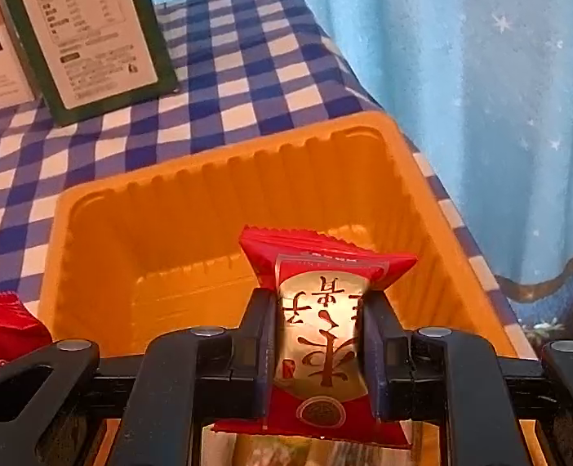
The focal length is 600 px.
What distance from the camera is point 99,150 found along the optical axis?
1.660 feet

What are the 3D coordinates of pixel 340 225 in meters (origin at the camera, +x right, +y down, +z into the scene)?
(0.035, -0.005, 0.393)

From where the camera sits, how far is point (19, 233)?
0.452m

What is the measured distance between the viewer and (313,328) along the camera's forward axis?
132 millimetres

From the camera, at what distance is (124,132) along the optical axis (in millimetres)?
524

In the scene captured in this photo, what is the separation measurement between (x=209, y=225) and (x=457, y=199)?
0.754 m

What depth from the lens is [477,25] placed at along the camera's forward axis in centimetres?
80.9

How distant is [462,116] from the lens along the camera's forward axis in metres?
0.933

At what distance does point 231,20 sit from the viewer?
2.166ft

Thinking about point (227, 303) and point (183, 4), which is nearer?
point (227, 303)

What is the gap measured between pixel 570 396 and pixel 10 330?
6.05 inches

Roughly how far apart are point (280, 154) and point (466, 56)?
1.946ft

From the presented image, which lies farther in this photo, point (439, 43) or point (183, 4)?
point (439, 43)

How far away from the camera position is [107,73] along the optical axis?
0.531m

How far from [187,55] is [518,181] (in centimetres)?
62.2

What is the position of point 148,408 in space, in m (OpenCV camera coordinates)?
(-0.018, 0.023, 0.075)

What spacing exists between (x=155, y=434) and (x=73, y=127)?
0.529 m

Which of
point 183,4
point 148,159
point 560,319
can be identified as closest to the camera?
point 148,159

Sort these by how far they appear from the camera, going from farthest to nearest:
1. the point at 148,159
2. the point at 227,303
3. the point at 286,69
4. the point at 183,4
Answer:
the point at 183,4 > the point at 286,69 > the point at 148,159 > the point at 227,303

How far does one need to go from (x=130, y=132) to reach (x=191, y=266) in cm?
18.4

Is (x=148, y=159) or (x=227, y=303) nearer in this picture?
(x=227, y=303)

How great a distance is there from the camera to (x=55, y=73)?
51.9cm

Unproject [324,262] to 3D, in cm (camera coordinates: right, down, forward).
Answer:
(0.9, 0.7, 14.5)
